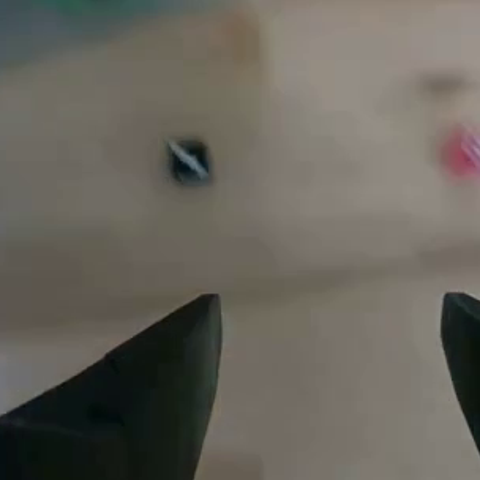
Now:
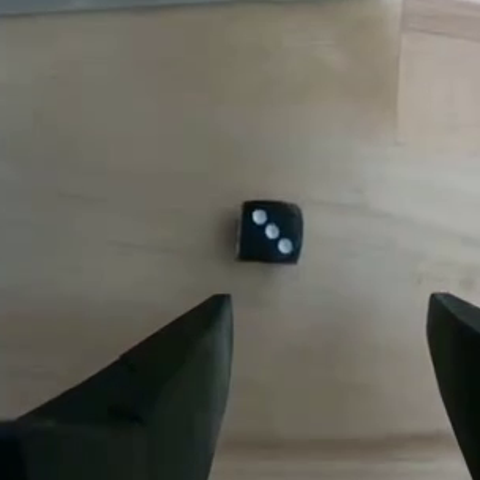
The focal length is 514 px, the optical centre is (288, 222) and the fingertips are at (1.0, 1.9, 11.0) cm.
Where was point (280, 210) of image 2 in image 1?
[196, 146]
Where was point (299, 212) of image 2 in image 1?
[208, 145]
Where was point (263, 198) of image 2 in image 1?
[183, 138]
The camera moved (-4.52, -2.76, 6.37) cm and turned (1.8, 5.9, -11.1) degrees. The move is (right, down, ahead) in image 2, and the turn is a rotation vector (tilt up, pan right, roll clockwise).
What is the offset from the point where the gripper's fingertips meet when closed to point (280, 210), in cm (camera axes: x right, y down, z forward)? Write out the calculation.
Same point in image 1: (196, 146)
Lens distortion: small
Corrected for the turn = (196, 146) rotated by (-1.8, -5.9, 11.1) degrees = (156, 139)
Disparity in x = 156 - 280 = -124 px
Pixels from centre = 156 - 288 = -132 px
Depth = (focal length * move right - pixels from centre * move ahead) / disparity = (514 * (-4.52) - (-132) * 6.37) / (-124) = (-2323.28 - (-840.84)) / (-124) = -1482.44 / (-124) = 12.0 cm
Right of the camera = (x - centre x) * depth / focal length = (280 - 288) * 12.0 / 514 = -0.2 cm
Down from the camera = (y - centre y) * depth / focal length = (210 - 222) * 12.0 / 514 = -0.3 cm
Offset = (right, down, depth) - fingertips = (-0.2, -0.3, 12.0) - (1.0, 1.9, 11.0) = (-1.2, -2.2, 1.0) cm
Between the fingers? no
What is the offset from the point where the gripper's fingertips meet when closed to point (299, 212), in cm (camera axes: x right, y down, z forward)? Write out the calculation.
Same point in image 1: (208, 145)
Lens distortion: small
Corrected for the turn = (208, 145) rotated by (-1.8, -5.9, 11.1) degrees = (169, 141)
Disparity in x = 169 - 299 = -130 px
Pixels from centre = 169 - 288 = -119 px
Depth = (focal length * move right - pixels from centre * move ahead) / disparity = (514 * (-4.52) - (-119) * 6.37) / (-130) = (-2323.28 - (-758.03)) / (-130) = -1565.25 / (-130) = 12.0 cm
Right of the camera = (x - centre x) * depth / focal length = (299 - 288) * 12.0 / 514 = 0.3 cm
Down from the camera = (y - centre y) * depth / focal length = (212 - 222) * 12.0 / 514 = -0.2 cm
Offset = (right, down, depth) - fingertips = (0.3, -0.2, 12.0) - (1.0, 1.9, 11.0) = (-0.7, -2.1, 1.0) cm
Between the fingers? no
